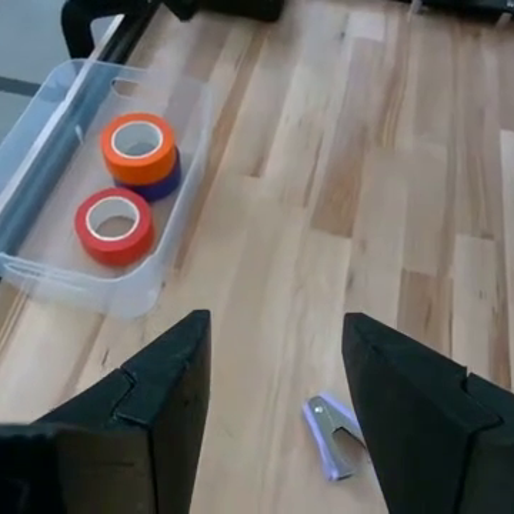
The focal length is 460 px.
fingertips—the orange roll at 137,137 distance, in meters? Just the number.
0.337
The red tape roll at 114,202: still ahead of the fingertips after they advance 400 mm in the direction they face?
No.
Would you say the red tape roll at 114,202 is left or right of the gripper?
left
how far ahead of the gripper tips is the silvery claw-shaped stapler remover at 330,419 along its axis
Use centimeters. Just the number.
16.7
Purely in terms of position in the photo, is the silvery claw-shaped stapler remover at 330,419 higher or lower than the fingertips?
Lower.
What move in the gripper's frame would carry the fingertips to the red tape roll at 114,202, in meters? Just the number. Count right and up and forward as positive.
(-0.117, -0.031, 0.287)
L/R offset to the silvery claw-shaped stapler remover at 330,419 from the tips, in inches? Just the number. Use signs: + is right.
2.0
